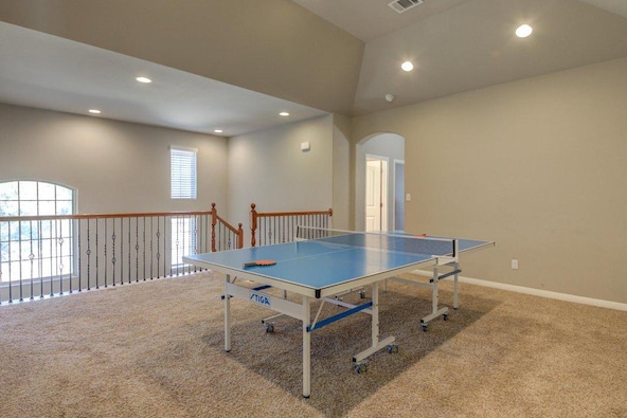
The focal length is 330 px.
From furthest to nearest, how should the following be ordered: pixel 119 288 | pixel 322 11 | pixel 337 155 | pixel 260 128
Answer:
pixel 260 128 → pixel 337 155 → pixel 119 288 → pixel 322 11

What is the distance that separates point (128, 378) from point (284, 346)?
45.0 inches

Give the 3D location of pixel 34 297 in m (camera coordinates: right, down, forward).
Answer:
(-3.37, 1.07, 4.04)

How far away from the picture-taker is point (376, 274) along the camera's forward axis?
2004 millimetres

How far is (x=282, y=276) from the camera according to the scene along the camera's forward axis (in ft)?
6.42

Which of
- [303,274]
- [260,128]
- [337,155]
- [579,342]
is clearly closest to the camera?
[303,274]

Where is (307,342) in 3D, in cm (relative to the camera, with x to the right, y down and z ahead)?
(-4, 83, 208)

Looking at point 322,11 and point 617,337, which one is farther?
point 322,11

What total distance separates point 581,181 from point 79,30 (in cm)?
556

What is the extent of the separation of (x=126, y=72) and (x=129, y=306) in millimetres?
2745

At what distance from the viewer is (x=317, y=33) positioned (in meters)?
4.05

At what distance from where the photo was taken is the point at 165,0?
3.10m

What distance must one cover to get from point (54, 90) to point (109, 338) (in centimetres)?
369

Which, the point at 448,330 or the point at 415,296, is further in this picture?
the point at 415,296

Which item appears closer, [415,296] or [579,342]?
[579,342]

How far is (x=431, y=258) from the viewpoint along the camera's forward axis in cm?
247

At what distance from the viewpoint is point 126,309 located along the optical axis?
12.0 ft

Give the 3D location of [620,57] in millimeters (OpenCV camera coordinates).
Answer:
(3391, -1676, 3638)

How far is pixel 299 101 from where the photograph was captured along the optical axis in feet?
17.1

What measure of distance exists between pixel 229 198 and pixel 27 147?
3.80m

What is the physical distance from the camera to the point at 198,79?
4.25 metres

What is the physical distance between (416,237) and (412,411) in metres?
1.93

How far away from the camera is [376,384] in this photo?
223 cm
